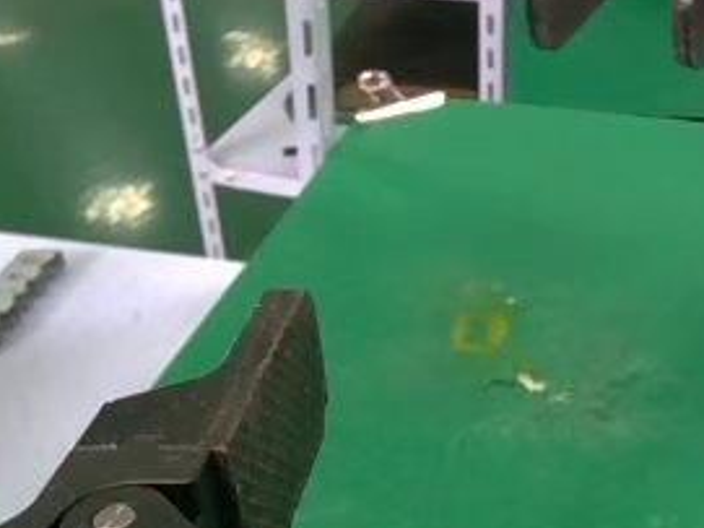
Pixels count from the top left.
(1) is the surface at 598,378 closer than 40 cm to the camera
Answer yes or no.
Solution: no
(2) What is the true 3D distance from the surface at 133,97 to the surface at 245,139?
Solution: 1098 mm
